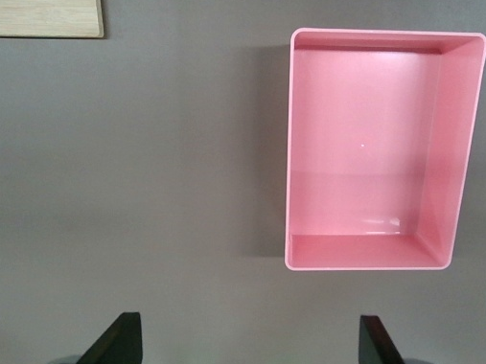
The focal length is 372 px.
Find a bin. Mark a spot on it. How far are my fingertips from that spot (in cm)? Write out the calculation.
Where the fingertips would meet: pixel (253, 322), depth ≈ 16.4 cm
Bin: pixel (383, 147), depth ≈ 58.2 cm
Ahead = object depth − fingertip depth = 58.2 − 16.4 = 41.8 cm
Right of the fingertips ≈ 17.5 cm
Down from the fingertips ≈ -12.2 cm
Straight-line distance = √(ahead² + right² + down²) = √(41.8² + 17.5² + (-12.2)²) = 46.9 cm
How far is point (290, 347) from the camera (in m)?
0.688
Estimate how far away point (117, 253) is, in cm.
62.0
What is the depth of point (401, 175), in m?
0.597
